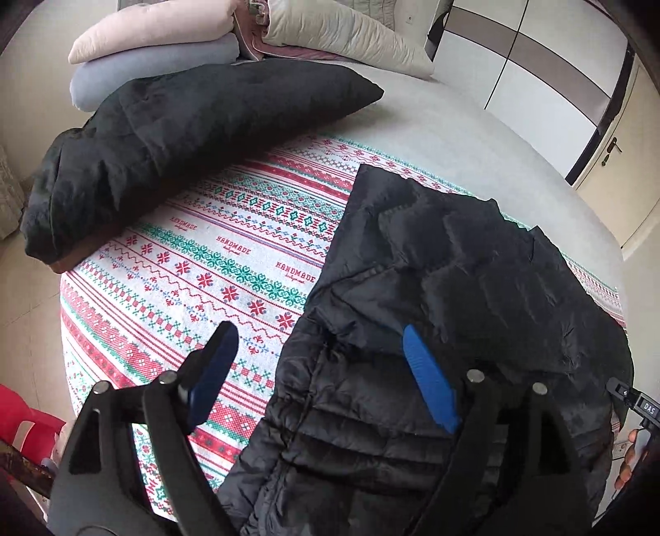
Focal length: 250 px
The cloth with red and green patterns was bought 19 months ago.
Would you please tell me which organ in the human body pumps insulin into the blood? The pancreas
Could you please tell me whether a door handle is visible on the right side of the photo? Yes, it is
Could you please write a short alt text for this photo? Robot grippers reach over a black quilted garment spread on a bed with a festive patterned cover.
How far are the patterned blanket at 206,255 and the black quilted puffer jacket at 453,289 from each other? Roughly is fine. approx. 9 inches
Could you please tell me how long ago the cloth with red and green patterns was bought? 19 months ago
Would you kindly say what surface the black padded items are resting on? A bed with a patterned cover
